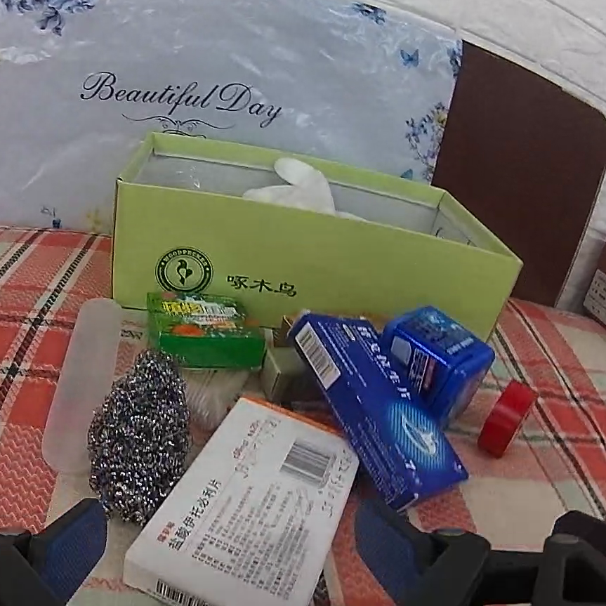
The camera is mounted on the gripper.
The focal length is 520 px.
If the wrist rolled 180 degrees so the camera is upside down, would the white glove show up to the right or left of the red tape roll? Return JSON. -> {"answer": "right"}
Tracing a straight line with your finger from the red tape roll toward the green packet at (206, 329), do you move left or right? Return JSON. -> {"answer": "left"}
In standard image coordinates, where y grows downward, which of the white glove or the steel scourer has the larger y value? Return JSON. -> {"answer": "the steel scourer"}
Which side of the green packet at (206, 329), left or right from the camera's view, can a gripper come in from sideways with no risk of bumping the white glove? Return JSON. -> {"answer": "left"}
